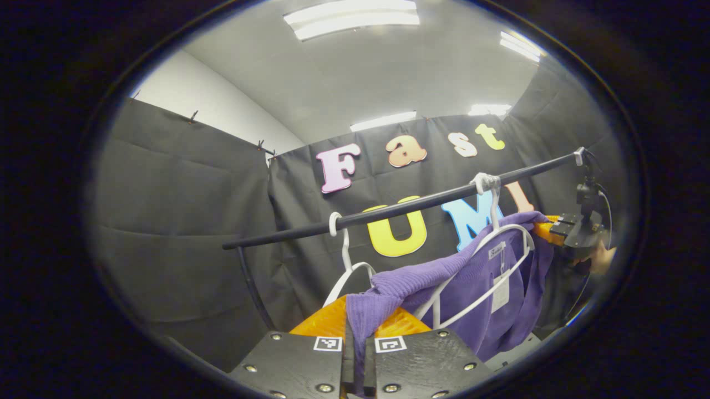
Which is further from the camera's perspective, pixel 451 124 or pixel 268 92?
pixel 268 92

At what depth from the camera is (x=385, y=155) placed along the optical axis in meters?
1.059

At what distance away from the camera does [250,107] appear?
1.403 metres

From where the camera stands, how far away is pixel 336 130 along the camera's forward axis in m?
2.716

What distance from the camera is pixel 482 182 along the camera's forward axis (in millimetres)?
216

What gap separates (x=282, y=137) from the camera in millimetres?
2009

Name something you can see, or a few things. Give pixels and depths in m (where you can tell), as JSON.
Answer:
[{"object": "white hanger", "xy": [492, 206]}, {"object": "purple knit garment", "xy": [427, 275]}, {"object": "black rail", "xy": [399, 209], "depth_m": 0.248}]

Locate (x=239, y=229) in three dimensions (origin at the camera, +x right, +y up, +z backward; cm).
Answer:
(-58.7, -15.8, -75.9)

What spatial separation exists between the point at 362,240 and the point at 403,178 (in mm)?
462

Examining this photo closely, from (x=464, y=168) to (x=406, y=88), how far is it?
70.54 inches

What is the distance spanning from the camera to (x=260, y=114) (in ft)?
5.193

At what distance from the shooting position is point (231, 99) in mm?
1073

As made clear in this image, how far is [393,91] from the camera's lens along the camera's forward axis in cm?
190.3

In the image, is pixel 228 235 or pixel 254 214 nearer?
pixel 228 235

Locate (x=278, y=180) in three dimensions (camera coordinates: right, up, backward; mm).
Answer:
(-502, 164, -1083)

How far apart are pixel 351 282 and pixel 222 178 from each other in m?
0.929

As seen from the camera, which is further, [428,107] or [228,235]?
[428,107]

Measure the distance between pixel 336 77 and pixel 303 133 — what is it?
50.04 inches
